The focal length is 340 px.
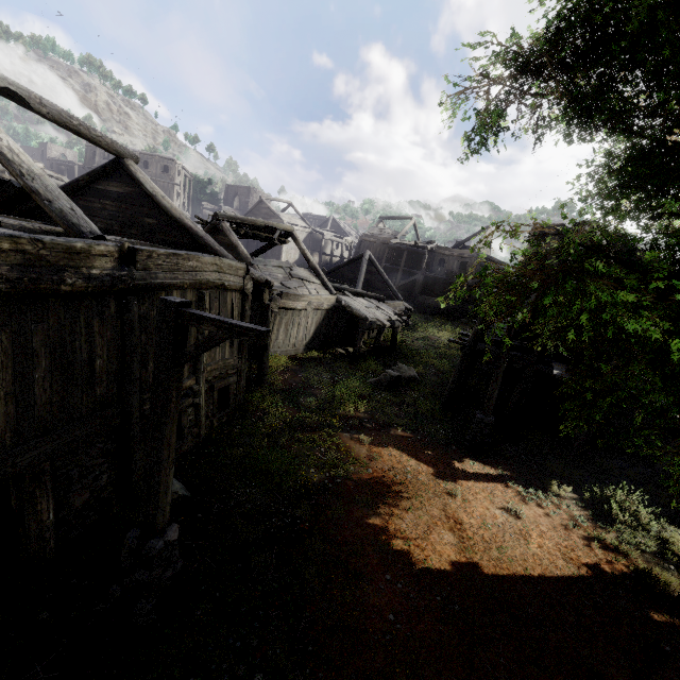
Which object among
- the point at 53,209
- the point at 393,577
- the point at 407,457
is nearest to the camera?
the point at 53,209

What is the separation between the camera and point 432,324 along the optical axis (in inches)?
1225

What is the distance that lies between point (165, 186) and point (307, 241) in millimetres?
19022

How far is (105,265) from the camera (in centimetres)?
567

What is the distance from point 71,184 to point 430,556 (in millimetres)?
14713

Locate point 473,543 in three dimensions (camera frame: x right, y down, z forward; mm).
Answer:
(3069, 4682, 7824)

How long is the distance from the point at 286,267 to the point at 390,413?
9684 mm

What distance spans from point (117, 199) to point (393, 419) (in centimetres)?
1208

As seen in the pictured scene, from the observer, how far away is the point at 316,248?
48.1 metres

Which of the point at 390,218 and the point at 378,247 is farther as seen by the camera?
the point at 390,218

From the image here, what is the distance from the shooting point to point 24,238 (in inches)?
173

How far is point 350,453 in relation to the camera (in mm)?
10367

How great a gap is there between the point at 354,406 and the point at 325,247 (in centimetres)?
3972

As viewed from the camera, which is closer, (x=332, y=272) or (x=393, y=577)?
(x=393, y=577)

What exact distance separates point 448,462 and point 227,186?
6443cm

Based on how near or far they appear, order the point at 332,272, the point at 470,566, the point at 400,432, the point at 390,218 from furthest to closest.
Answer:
1. the point at 390,218
2. the point at 332,272
3. the point at 400,432
4. the point at 470,566

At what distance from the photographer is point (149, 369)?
7059 mm

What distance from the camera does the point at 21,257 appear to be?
441 cm

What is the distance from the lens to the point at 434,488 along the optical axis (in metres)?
9.51

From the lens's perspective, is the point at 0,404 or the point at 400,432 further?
the point at 400,432

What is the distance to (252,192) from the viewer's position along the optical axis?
60125mm

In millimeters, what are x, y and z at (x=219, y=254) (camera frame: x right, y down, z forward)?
(-3627, -2573, 10227)

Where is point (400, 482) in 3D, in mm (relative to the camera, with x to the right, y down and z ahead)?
(1661, 3954, 9406)
